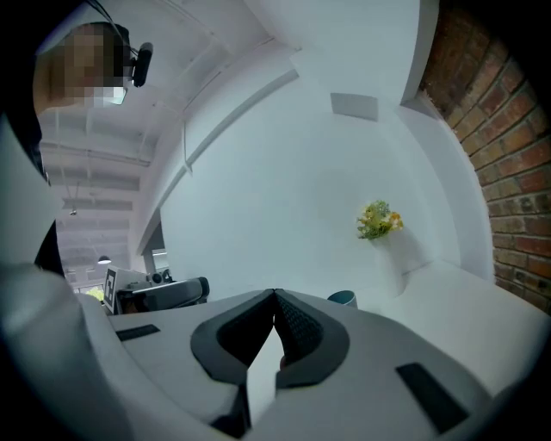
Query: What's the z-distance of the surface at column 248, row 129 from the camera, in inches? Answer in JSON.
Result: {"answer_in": 30.9}
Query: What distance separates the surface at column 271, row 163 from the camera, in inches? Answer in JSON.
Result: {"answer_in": 27.7}
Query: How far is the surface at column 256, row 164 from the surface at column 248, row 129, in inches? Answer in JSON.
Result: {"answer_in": 12.0}
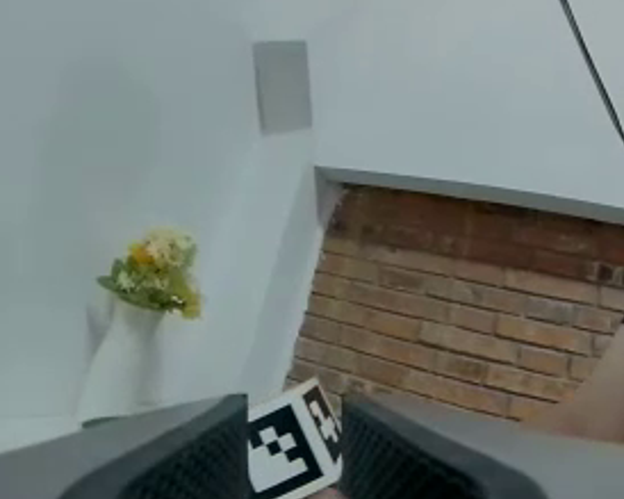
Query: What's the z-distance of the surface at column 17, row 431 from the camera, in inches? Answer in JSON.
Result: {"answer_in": 15.3}
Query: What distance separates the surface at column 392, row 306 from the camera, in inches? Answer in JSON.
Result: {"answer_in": 32.7}
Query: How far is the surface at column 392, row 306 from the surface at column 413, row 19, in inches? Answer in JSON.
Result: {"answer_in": 31.8}
